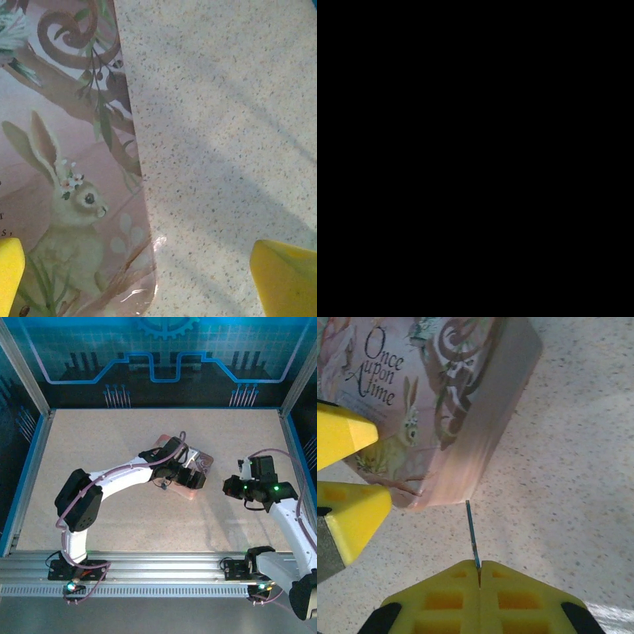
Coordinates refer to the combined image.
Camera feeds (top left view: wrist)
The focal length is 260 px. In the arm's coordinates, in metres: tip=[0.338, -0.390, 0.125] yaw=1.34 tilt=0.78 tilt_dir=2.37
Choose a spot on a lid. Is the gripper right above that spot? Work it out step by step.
Lid: at (21, 165)
Spot straight below the gripper: (112, 243)
Offset right in the image ≈ -0.039 m
Offset up in the image ≈ 0.032 m
Image right, in the arm's axes = (cos(yaw), sin(yaw)) = (cos(1.34), sin(1.34)) = (0.229, 0.973)
Image up, in the arm's axes = (-sin(yaw), cos(yaw)) = (-0.973, 0.229)
Move = offset right × image right + offset up × image up = -0.039 × (0.229, 0.973) + 0.032 × (-0.973, 0.229) = (-0.040, -0.031) m
New position = tip + move = (0.338, -0.390) + (-0.040, -0.031) = (0.298, -0.421) m
Distance to move = √((-0.040)² + (-0.031)²) = 0.051 m
Lined up (within 0.02 m)? 0.051 ≥ 0.02, so no
